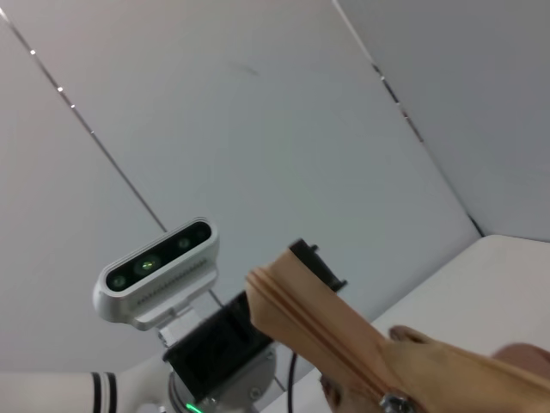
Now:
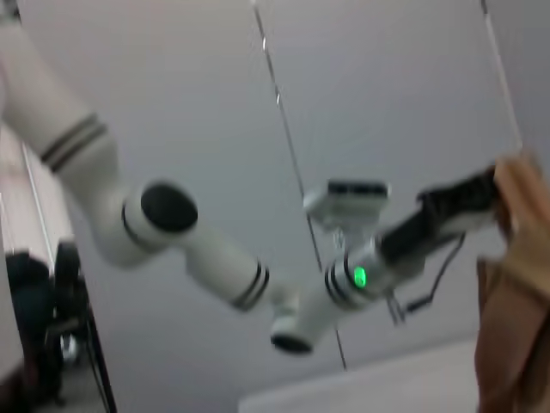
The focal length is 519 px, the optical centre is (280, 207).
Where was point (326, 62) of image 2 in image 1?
[117, 55]
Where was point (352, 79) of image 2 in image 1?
[157, 64]
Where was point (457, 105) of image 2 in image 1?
[288, 49]
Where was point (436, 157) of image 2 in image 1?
[288, 117]
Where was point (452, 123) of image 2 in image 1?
[290, 71]
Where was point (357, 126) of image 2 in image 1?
[185, 116]
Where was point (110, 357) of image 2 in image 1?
out of view
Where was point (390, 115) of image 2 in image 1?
[218, 89]
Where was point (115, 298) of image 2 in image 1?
out of view
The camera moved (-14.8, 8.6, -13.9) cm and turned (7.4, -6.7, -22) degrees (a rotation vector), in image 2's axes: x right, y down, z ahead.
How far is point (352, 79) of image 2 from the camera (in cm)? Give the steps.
Match in image 1: (157, 64)
Lens distortion: small
Corrected for the turn = (157, 64) rotated by (-7.4, 6.7, 22) degrees = (268, 112)
Shift in x = 268 - 352 = -84 px
Pixels from centre = 268 - 280 = -12 px
Depth = (focal length · move right - pixels from centre · move ahead) / shift = (519 · (-14.8) - (-12) · (-13.9)) / (-84) = (-7681.2 - 166.8) / (-84) = -7848 / (-84) = 93.4 cm
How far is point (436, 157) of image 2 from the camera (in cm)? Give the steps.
Match in image 1: (288, 117)
Lens distortion: small
Corrected for the turn = (288, 117) rotated by (-7.4, 6.7, 22) degrees = (368, 204)
Shift in x = 368 - 436 = -68 px
Pixels from centre = 368 - 280 = 88 px
Depth = (focal length · move right - pixels from centre · move ahead) / shift = (519 · (-14.8) - 88 · (-13.9)) / (-68) = (-7681.2 - (-1223.2)) / (-68) = -6458 / (-68) = 95.0 cm
